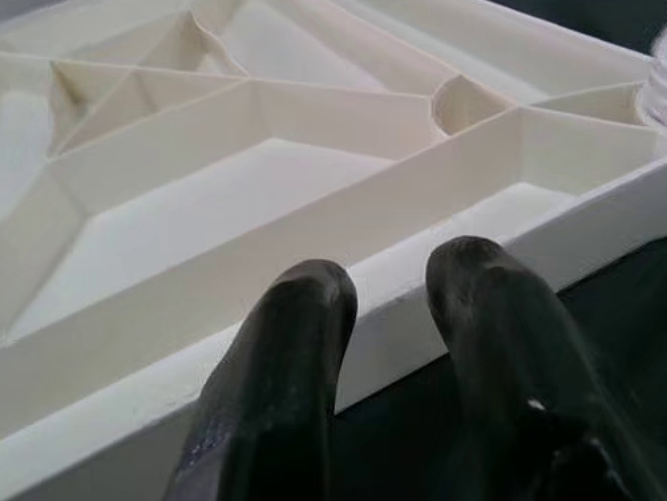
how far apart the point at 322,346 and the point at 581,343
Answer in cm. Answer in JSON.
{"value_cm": 3.2}
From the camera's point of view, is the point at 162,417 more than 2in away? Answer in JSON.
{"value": true}
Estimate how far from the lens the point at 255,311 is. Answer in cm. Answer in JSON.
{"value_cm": 8.0}
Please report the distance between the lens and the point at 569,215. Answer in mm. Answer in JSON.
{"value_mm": 120}
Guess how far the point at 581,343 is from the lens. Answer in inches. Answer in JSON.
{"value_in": 2.6}
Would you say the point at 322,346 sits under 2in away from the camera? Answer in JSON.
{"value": false}
